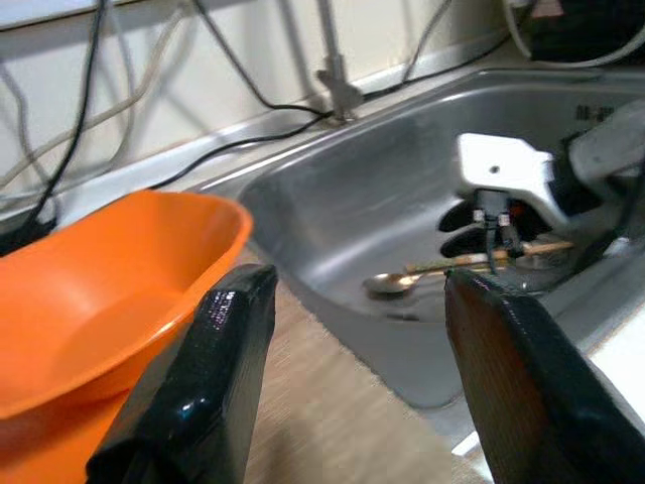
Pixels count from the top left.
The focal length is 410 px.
how far is it the gold metal spoon at (392, 281) to the surface at (186, 125)
(in m) Roughly is fine. Format: JSON Answer: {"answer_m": 0.34}
How far back from the lens is the gold metal spoon at (392, 281) (m)? Roughly is fine. Format: JSON Answer: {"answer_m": 0.54}
What's the distance to the surface at (401, 270) from the camera position (m)? Roughly is fine. Format: JSON Answer: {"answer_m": 0.56}
What's the range from the camera to the surface at (165, 185) (m)? Roughly is fine. Format: JSON Answer: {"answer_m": 0.52}
How far is the surface at (132, 186) from where the picture was taken (m)? Roughly is fine. Format: JSON Answer: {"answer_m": 0.51}
Between the surface at (398, 19) and the surface at (233, 42), what's the distance (m)? Roughly is fine. Format: JSON Answer: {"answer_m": 0.29}
How far is the surface at (132, 186) to the surface at (401, 270) (m)? Roughly is fine. Format: JSON Answer: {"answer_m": 0.37}
